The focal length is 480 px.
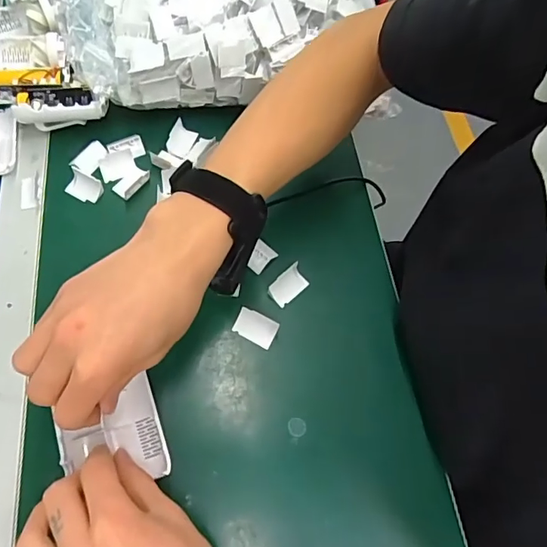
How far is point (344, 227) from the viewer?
16.80 inches

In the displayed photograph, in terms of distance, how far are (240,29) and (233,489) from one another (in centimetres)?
36.8

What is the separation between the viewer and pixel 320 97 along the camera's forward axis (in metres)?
0.334

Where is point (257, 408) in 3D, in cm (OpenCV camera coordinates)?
(-1.4, 10.0, 36.9)

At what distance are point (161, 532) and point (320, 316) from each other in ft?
0.655

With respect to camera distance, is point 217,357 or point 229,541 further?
point 217,357

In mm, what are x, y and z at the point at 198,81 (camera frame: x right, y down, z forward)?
(-68, -173, 414)

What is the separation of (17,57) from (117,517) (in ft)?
1.373

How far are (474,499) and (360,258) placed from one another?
0.186m

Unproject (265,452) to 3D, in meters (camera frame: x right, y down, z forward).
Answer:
(-0.008, 0.128, 0.359)

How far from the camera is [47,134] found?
429 mm

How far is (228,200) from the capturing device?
1.007 ft

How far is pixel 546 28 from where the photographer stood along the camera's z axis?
0.244 meters

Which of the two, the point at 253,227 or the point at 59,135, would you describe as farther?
the point at 59,135

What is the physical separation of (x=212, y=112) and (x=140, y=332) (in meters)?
0.260

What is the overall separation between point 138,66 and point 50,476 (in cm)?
32.7

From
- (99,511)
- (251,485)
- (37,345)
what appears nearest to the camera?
(99,511)

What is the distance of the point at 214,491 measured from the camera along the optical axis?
1.130 ft

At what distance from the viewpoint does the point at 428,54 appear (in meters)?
0.299

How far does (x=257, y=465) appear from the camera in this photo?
0.355 metres

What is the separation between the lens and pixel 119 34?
0.398 m

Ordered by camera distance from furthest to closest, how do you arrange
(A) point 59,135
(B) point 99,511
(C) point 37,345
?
(A) point 59,135
(C) point 37,345
(B) point 99,511
